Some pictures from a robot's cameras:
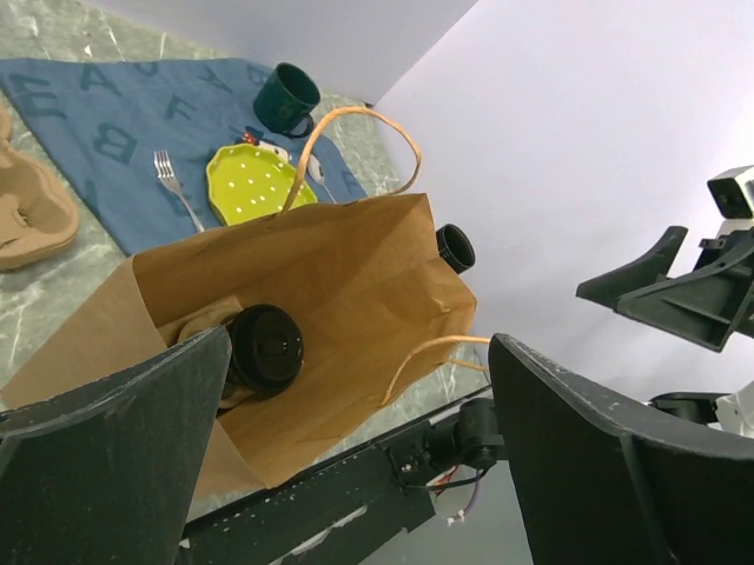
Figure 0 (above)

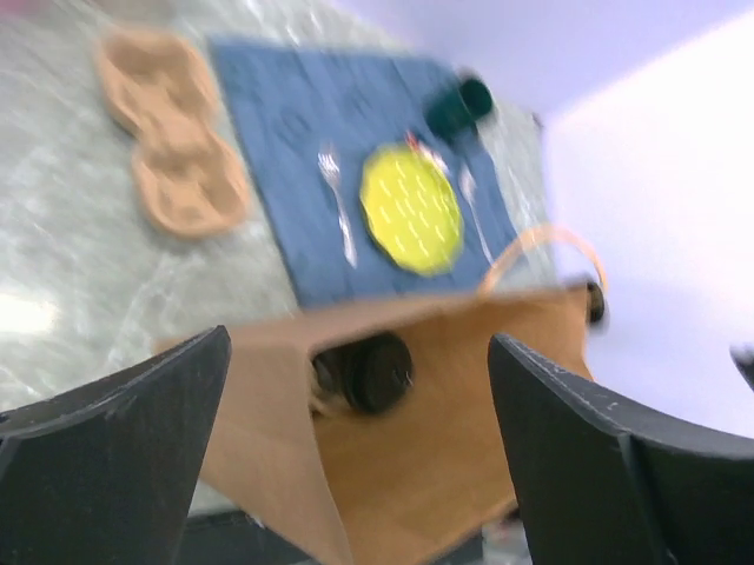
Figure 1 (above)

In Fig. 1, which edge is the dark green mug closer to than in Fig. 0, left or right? Right.
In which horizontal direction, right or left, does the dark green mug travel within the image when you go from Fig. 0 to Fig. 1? Right.
